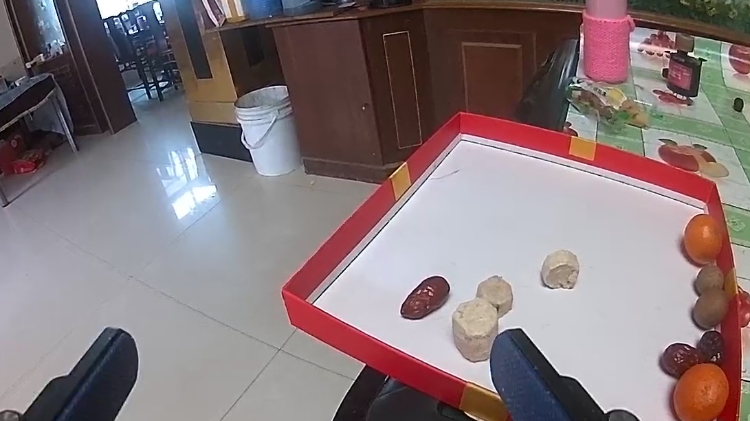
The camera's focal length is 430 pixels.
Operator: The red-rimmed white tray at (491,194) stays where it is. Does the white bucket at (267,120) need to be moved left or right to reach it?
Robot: right
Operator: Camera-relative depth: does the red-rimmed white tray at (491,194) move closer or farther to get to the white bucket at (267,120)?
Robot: farther
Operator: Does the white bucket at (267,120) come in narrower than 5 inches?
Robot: no
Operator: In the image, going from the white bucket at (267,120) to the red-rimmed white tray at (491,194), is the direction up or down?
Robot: down
